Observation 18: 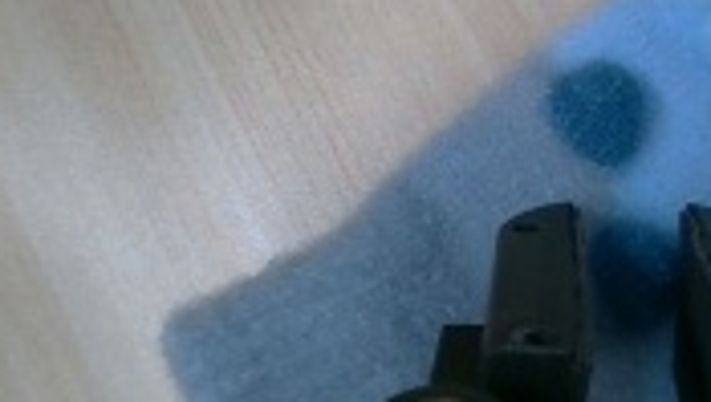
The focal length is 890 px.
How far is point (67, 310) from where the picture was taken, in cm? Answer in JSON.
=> {"result_cm": 15.6}
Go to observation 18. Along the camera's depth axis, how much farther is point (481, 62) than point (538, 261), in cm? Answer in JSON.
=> {"result_cm": 5.5}
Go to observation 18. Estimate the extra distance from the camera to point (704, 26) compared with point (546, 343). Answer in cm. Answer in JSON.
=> {"result_cm": 4.6}
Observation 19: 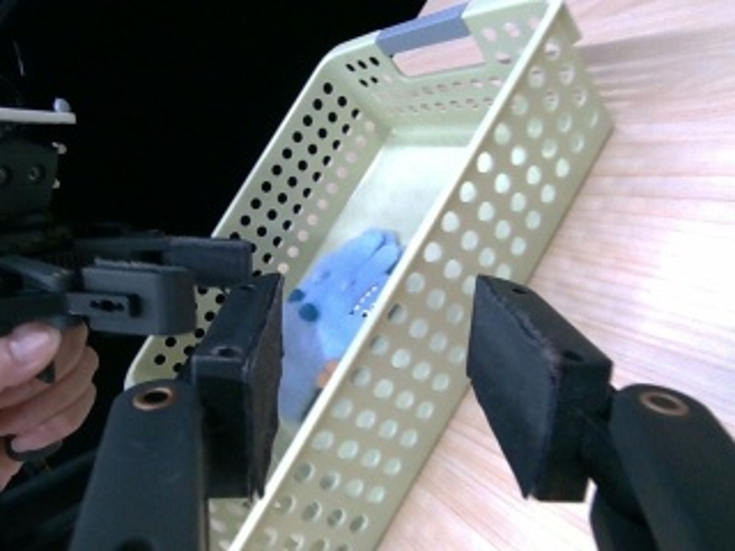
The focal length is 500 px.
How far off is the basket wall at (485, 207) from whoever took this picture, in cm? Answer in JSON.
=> {"result_cm": 22.9}
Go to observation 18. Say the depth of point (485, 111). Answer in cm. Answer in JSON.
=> {"result_cm": 12.4}
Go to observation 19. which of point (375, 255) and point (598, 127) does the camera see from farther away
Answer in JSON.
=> {"result": "point (375, 255)"}
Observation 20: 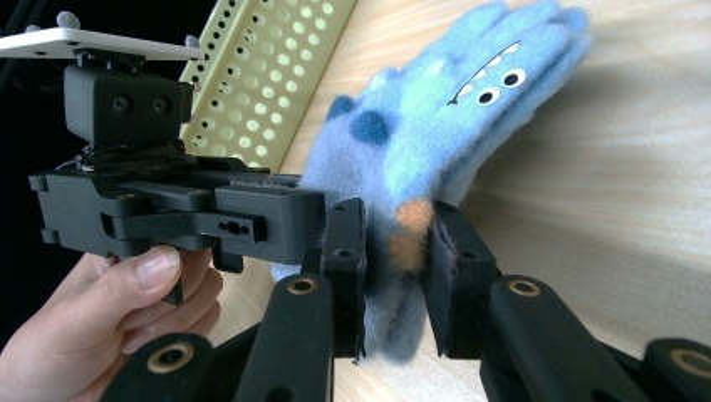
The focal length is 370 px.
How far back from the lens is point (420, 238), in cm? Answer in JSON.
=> {"result_cm": 8.9}
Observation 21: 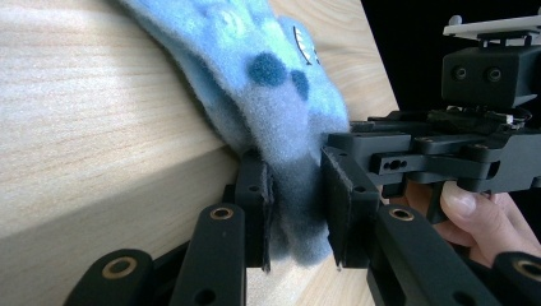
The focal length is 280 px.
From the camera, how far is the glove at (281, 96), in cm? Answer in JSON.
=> {"result_cm": 8.3}
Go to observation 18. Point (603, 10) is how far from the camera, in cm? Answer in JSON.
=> {"result_cm": 12.8}
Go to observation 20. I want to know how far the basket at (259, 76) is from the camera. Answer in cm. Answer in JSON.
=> {"result_cm": 28.7}
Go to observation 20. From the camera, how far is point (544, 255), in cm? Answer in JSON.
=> {"result_cm": 12.2}
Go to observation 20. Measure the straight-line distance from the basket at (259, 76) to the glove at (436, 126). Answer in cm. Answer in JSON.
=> {"result_cm": 23.1}
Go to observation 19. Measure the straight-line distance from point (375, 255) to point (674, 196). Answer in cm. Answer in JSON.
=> {"result_cm": 16.4}
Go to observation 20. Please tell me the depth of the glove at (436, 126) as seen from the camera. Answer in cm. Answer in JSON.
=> {"result_cm": 9.2}
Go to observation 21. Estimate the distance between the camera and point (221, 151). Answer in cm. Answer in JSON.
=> {"result_cm": 9.7}
